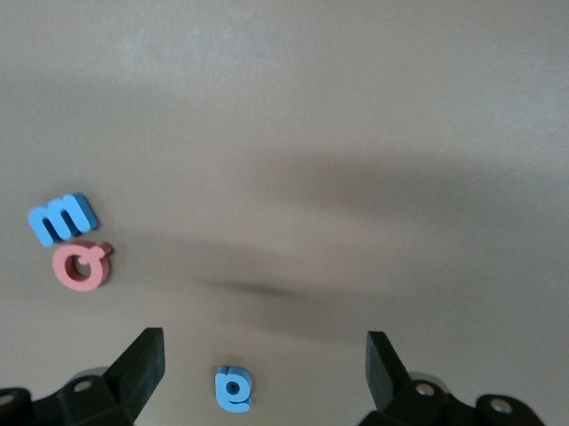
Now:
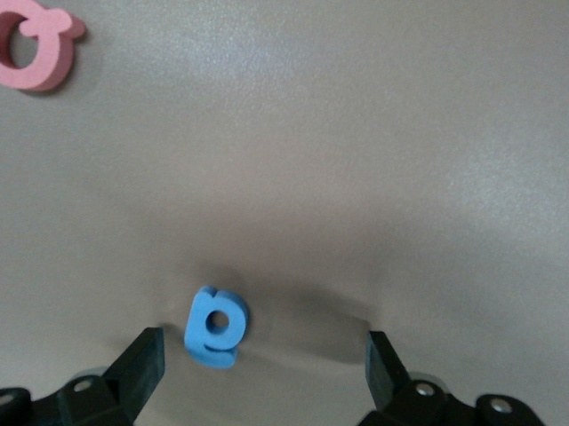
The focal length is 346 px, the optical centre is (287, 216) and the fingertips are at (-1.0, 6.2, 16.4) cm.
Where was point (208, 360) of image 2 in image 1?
[234, 409]
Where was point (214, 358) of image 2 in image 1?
[237, 407]
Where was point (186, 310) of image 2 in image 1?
[213, 386]
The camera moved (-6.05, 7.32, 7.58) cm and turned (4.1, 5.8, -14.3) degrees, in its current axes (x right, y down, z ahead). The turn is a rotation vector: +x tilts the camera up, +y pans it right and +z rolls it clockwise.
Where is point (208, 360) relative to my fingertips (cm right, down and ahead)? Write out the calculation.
In image 1: (234, 409)
Lens distortion: small
Without the rotation = (234, 409) rotated by (-4.1, -5.8, 14.3) degrees = (142, 423)
Shift in x = 142 - 208 = -66 px
Pixels from centre = 142 - 287 = -145 px
Depth = (focal length · move right - pixels from centre · move ahead) / shift = (346 · (-6.05) - (-145) · 7.58) / (-66) = (-2093.3 - (-1099.1)) / (-66) = -994.2 / (-66) = 15.1 cm
Right of the camera = (x - centre x) · depth / focal length = (208 - 287) · 15.1 / 346 = -3.4 cm
Down from the camera = (y - centre y) · depth / focal length = (360 - 216) · 15.1 / 346 = 6.3 cm
Offset = (right, down, depth) - fingertips = (-3.4, 6.3, 15.1) - (-1.0, 6.2, 16.4) = (-2.4, 0.1, -1.3) cm
Would closing now pinch that exact spot? maybe
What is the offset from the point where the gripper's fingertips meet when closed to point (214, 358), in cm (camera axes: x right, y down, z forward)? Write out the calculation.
In image 1: (237, 407)
Lens distortion: small
Without the rotation = (237, 407) rotated by (-4.1, -5.8, 14.3) degrees = (145, 422)
Shift in x = 145 - 214 = -69 px
Pixels from centre = 145 - 287 = -142 px
Depth = (focal length · move right - pixels from centre · move ahead) / shift = (346 · (-6.05) - (-142) · 7.58) / (-69) = (-2093.3 - (-1076.36)) / (-69) = -1016.94 / (-69) = 14.7 cm
Right of the camera = (x - centre x) · depth / focal length = (214 - 287) · 14.7 / 346 = -3.1 cm
Down from the camera = (y - centre y) · depth / focal length = (358 - 216) · 14.7 / 346 = 6.0 cm
Offset = (right, down, depth) - fingertips = (-3.1, 6.0, 14.7) - (-1.0, 6.2, 16.4) = (-2.1, -0.2, -1.7) cm
Would closing now pinch that exact spot? maybe
